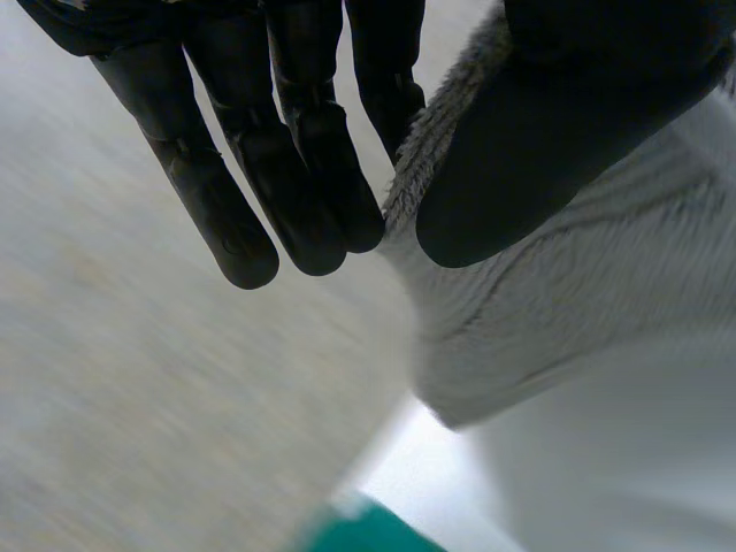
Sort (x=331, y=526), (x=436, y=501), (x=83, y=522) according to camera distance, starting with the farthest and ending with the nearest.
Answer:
(x=83, y=522) → (x=436, y=501) → (x=331, y=526)

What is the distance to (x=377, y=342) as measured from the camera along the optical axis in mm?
592

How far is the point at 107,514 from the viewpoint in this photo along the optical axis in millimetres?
489

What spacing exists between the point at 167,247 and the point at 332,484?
1.153 ft

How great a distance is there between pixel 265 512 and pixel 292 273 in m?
0.29

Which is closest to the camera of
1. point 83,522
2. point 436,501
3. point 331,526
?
point 331,526

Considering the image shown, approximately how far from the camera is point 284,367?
1.823 feet

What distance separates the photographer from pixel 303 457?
552 mm

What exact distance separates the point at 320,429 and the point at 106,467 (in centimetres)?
23.9

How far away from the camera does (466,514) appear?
0.35 metres

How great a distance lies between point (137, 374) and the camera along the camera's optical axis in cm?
51.0

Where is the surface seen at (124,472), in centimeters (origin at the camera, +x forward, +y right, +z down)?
(49.7, -27.1, 21.4)

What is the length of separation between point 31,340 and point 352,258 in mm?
373

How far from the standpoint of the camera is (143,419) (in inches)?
19.96

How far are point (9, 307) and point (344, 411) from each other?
0.39m

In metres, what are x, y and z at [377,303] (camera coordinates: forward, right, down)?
(0.597, 0.011, 0.031)

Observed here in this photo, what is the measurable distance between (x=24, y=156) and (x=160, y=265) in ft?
0.61

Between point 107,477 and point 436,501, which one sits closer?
point 436,501

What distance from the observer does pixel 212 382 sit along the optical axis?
0.53m

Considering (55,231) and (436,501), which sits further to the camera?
(55,231)

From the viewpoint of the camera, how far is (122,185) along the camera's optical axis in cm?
52.3

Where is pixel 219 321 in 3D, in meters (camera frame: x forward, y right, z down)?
(0.539, -0.179, 0.050)
